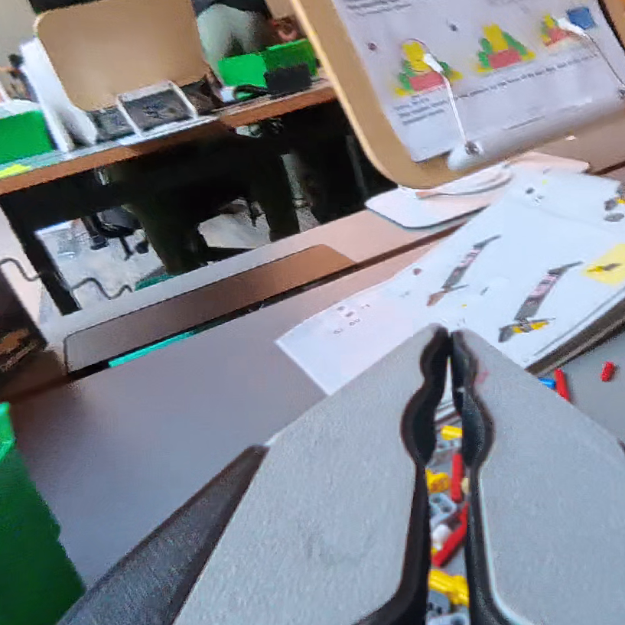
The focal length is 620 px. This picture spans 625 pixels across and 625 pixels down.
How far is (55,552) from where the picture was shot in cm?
24.5

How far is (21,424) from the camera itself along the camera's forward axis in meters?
0.48

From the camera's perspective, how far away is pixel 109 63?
5.535 feet

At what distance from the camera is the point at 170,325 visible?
1.890ft

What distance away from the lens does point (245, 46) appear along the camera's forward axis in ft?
7.39

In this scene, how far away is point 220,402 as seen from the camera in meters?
0.42

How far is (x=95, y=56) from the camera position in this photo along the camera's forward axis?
5.443ft

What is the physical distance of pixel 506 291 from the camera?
40.1 centimetres
